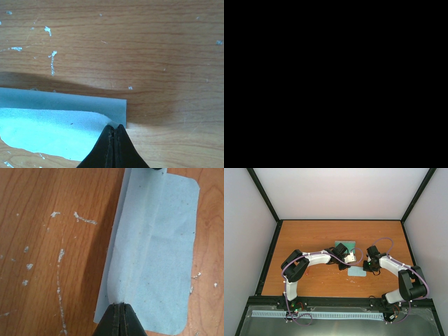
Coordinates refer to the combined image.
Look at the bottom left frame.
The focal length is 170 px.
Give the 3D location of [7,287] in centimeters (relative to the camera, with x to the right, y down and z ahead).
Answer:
(-7.7, 2.6, 12.6)

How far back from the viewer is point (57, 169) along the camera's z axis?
147 millimetres

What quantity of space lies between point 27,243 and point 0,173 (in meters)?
0.067

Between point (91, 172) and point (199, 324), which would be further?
point (91, 172)

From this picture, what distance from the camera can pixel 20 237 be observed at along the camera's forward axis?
134mm

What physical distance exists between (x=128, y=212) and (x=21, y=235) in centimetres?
8.6

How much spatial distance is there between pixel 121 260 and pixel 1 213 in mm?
103

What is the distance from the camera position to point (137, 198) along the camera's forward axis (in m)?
0.139

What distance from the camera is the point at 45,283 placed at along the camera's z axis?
0.128 metres

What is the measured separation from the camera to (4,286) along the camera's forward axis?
12.6cm

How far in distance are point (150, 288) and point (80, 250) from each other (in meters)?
0.061

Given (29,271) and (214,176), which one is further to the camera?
(214,176)

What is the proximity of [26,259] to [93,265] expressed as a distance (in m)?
0.051

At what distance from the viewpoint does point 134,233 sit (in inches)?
5.34

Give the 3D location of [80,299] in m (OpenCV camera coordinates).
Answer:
(-0.024, 0.036, 0.127)

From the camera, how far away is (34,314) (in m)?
0.123

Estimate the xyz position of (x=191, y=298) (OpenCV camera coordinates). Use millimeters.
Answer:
(63, 37, 131)

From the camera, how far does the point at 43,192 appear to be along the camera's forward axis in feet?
0.467

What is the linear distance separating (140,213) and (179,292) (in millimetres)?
70

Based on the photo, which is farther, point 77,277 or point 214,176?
point 214,176

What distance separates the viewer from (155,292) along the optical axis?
13.0 cm
